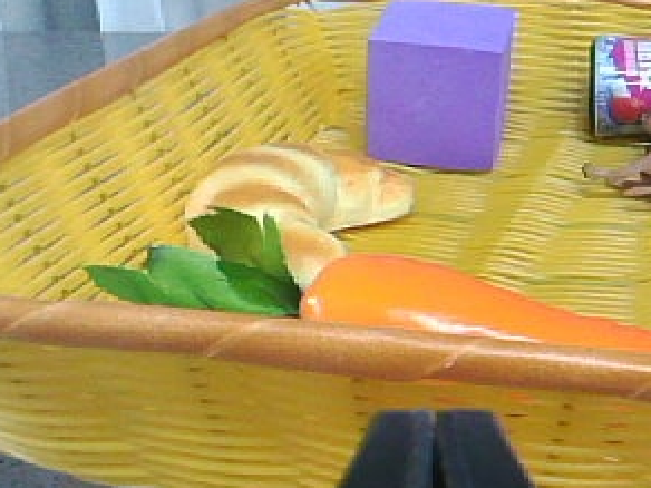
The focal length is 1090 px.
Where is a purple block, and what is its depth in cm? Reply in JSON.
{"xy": [435, 99], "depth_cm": 47.8}
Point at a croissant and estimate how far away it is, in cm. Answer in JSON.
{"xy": [317, 192], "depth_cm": 40.3}
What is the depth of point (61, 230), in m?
0.348
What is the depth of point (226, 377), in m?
0.232
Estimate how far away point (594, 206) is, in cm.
45.8
